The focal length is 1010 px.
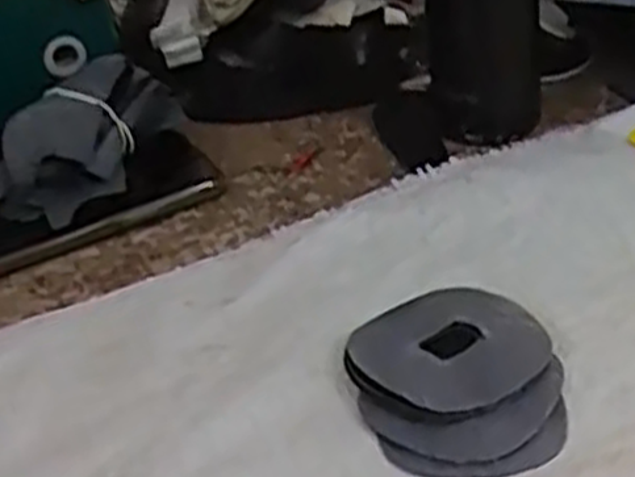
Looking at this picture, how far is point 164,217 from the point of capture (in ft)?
1.879

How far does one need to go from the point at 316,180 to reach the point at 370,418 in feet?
0.672

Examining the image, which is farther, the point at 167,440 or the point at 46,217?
the point at 46,217

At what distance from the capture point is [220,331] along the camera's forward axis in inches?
18.79

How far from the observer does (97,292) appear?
52.4cm

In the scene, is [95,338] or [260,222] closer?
[95,338]

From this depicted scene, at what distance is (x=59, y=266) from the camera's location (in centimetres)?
53.7

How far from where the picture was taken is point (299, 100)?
26.80 inches

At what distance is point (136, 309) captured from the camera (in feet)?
1.635

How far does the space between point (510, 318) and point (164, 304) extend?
0.169 meters

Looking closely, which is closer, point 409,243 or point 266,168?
point 409,243

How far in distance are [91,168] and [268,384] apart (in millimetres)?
196

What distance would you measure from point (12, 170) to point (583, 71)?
0.364 meters

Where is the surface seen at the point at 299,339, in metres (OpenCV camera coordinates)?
(-0.008, 0.046, 0.464)

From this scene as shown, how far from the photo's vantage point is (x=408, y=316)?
18.27 inches

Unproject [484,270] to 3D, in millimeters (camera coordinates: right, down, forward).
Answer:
(81, 15, 488)

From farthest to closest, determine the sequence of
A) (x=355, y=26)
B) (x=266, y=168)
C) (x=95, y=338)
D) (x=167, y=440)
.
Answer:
1. (x=355, y=26)
2. (x=266, y=168)
3. (x=95, y=338)
4. (x=167, y=440)

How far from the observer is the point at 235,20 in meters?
0.733

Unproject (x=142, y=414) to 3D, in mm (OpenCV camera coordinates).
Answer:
(-74, 74, 431)

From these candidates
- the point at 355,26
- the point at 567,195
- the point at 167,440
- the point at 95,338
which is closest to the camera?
the point at 167,440

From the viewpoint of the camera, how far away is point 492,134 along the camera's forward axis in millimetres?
606

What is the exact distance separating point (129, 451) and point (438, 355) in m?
0.134

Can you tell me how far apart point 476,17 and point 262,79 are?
0.540 ft
